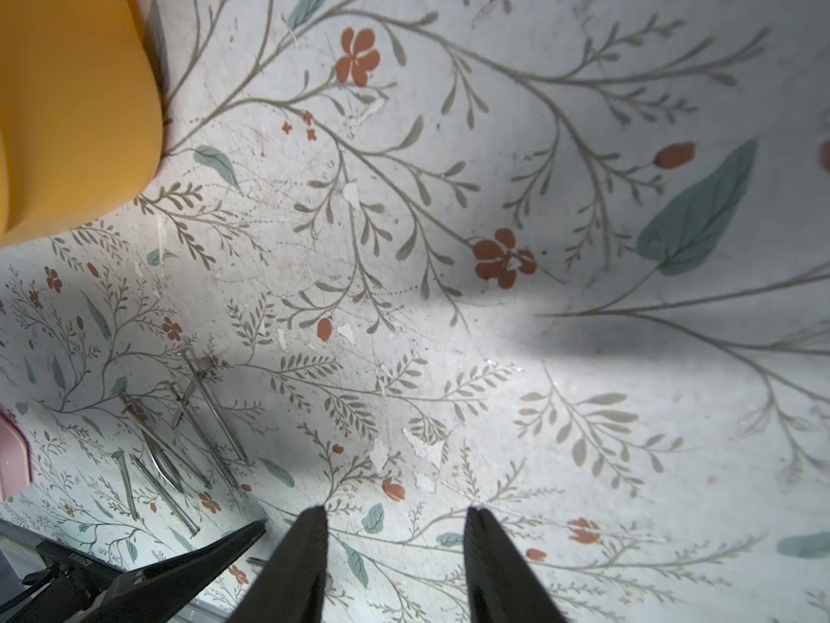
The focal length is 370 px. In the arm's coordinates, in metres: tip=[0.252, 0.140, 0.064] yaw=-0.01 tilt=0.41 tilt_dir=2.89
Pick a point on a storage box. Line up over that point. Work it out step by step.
Storage box: pixel (35, 113)
Spot straight below the gripper: (460, 404)
Gap right in the image ≈ -0.124 m
Gap up in the image ≈ 0.095 m
Image right, in the arm's axes = (cos(yaw), sin(yaw)) = (cos(-0.01), sin(-0.01)) = (1.000, -0.010)
Image up, in the arm's axes = (-sin(yaw), cos(yaw)) = (0.010, 1.000)
Move = gap right × image right + gap up × image up = -0.124 × (1.000, -0.010) + 0.095 × (0.010, 1.000) = (-0.123, 0.096) m
Target = tip + move = (0.252, 0.140) + (-0.123, 0.096) = (0.129, 0.236) m
Distance to move = √((-0.123)² + 0.096²) = 0.156 m
Already lined up (within 0.02 m)? 0.156 ≥ 0.02, so no
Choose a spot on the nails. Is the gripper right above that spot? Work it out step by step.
Nails: pixel (164, 429)
Spot straight below the gripper: (460, 404)
Gap right in the image ≈ -0.196 m
Gap up in the image ≈ -0.071 m
Image right, in the arm's axes = (cos(yaw), sin(yaw)) = (cos(-0.01), sin(-0.01)) = (1.000, -0.010)
Image up, in the arm's axes = (-sin(yaw), cos(yaw)) = (0.010, 1.000)
Move = gap right × image right + gap up × image up = -0.196 × (1.000, -0.010) + (-0.071) × (0.010, 1.000) = (-0.197, -0.069) m
Target = tip + move = (0.252, 0.140) + (-0.197, -0.069) = (0.055, 0.071) m
Distance to move = √((-0.197)² + (-0.069)²) = 0.209 m
Lined up (within 0.02 m)? 0.209 ≥ 0.02, so no
